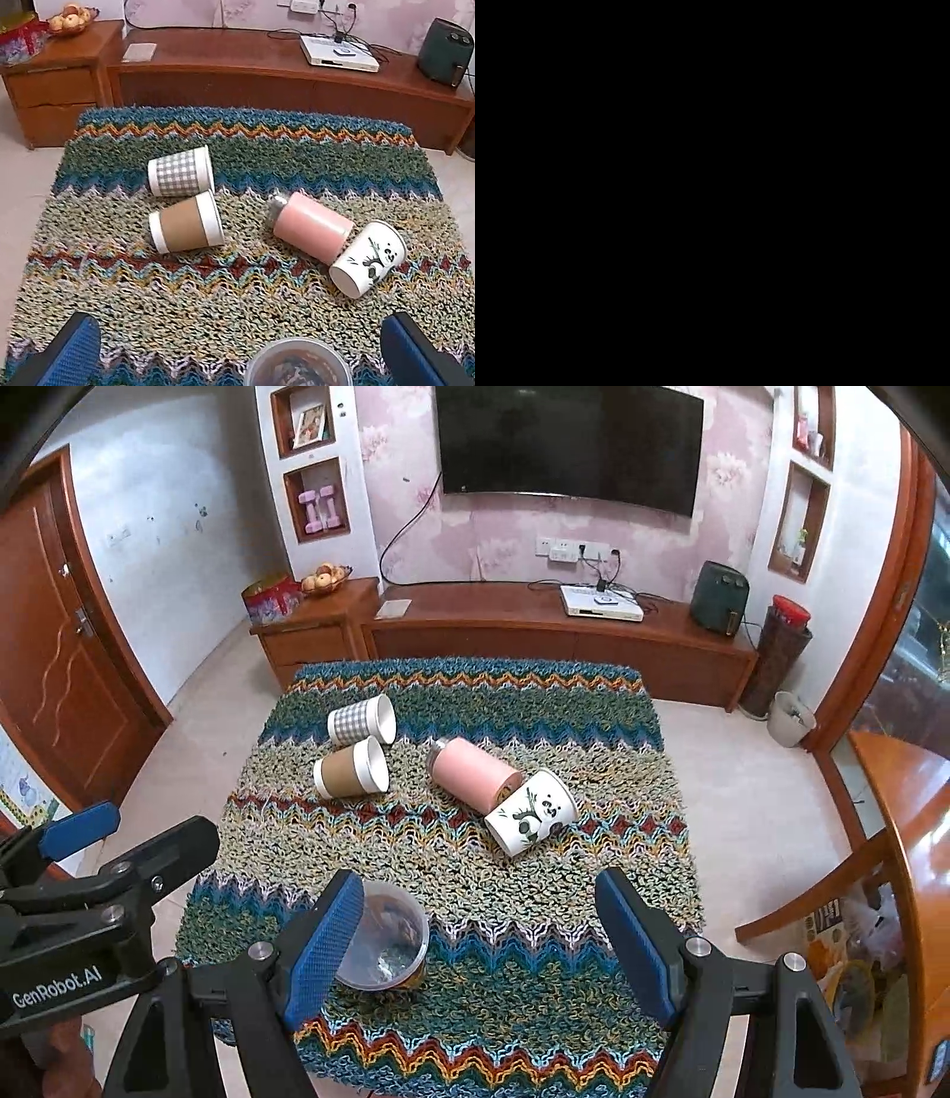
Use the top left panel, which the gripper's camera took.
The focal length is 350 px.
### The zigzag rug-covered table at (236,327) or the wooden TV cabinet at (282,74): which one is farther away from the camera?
The wooden TV cabinet.

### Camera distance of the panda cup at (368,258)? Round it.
Around 0.39 metres.

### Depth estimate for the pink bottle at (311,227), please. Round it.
Around 0.42 metres.

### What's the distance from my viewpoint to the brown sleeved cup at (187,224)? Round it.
Around 0.41 metres.

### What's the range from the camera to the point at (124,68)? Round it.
Around 1.35 metres.

